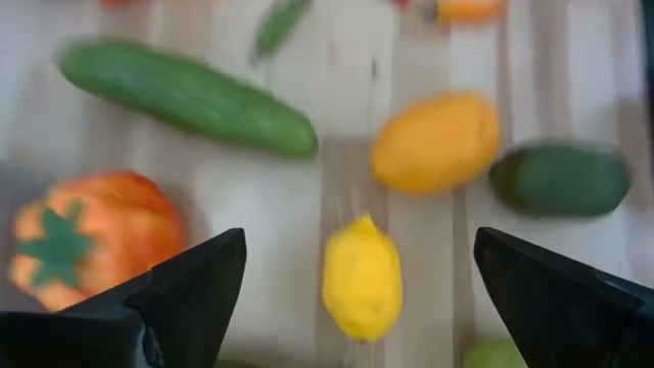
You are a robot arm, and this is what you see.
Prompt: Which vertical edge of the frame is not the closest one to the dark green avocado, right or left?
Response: Left

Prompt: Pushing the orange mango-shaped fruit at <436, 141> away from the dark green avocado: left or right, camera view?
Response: Left

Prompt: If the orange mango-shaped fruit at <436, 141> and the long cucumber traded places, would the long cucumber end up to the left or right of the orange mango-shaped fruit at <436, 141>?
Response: Right

